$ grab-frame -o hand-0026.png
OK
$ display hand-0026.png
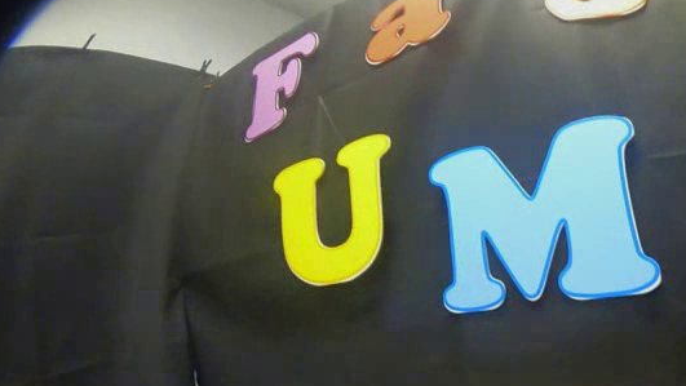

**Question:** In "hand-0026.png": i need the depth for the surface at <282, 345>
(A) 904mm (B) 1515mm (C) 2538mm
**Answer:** (A) 904mm

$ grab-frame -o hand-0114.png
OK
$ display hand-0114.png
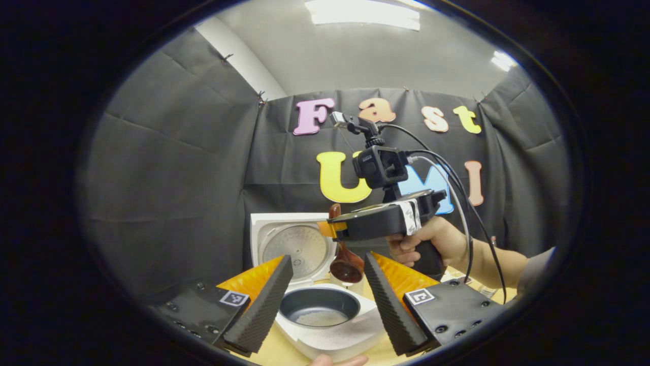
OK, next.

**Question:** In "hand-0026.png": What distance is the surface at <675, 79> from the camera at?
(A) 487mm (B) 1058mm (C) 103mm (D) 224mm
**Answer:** (A) 487mm

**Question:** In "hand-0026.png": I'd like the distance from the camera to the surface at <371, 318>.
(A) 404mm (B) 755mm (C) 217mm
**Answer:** (B) 755mm

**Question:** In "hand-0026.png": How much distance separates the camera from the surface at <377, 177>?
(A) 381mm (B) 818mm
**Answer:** (B) 818mm

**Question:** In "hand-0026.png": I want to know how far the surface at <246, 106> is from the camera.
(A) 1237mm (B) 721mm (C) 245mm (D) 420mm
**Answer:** (A) 1237mm

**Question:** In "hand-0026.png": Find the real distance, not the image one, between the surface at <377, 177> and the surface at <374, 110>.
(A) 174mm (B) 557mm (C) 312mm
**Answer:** (A) 174mm

